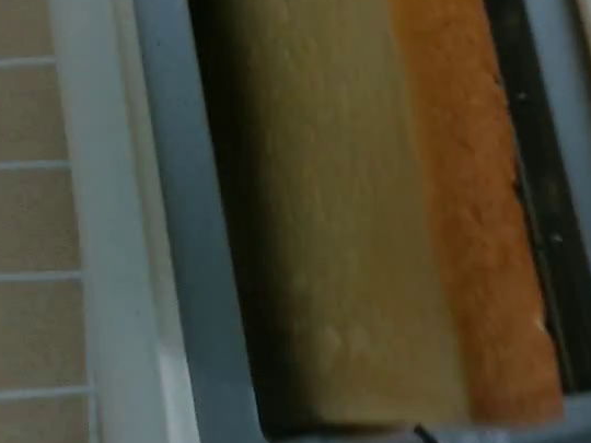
Q: Is the distance from the camera to pixel (176, 174) smaller than the distance from the camera to pixel (67, 286)? (yes/no)
A: Yes
Q: Is the distance from the camera to pixel (3, 377) smaller than the distance from the camera to pixel (216, 291)? (yes/no)
A: No
Q: Estimate the distance from the camera to pixel (42, 71). Answer in m. Just the number.
A: 0.350
